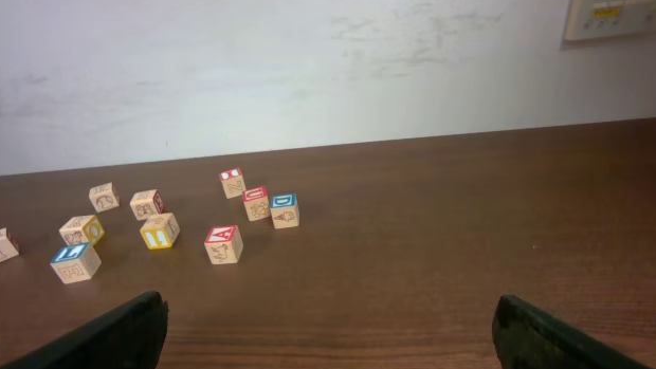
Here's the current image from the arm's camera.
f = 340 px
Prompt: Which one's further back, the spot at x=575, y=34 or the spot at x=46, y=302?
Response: I'd go with the spot at x=575, y=34.

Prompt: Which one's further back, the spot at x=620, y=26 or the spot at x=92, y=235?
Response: I'd go with the spot at x=620, y=26.

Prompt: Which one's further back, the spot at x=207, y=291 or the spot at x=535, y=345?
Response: I'd go with the spot at x=207, y=291.

